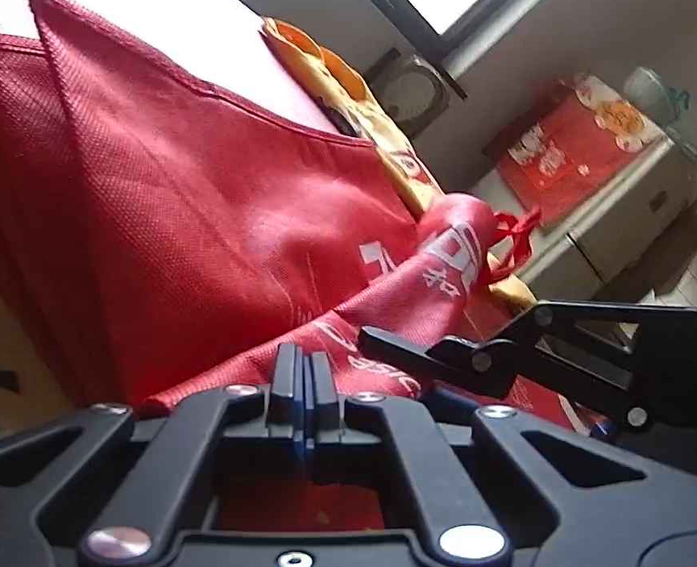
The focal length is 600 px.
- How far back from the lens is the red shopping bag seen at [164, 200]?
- 5.9 inches
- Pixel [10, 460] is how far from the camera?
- 3.0 inches
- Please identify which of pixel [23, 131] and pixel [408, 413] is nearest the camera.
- pixel [408, 413]
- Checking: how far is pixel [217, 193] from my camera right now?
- 7.3 inches
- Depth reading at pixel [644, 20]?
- 86.6 inches
